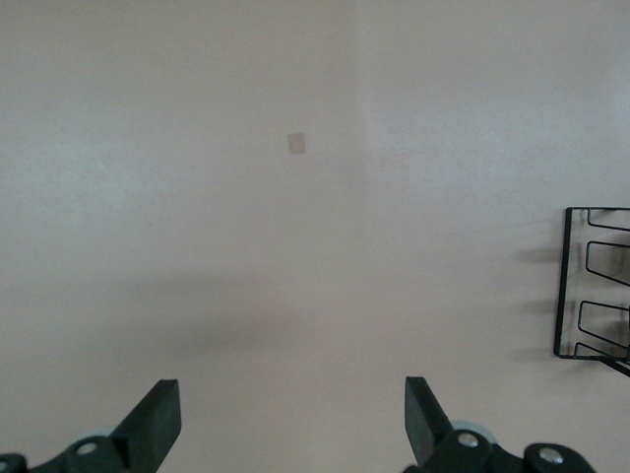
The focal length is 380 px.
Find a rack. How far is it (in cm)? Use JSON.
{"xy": [594, 300], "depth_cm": 56.3}
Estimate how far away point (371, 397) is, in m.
0.587
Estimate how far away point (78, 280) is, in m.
0.586
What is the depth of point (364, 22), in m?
0.539
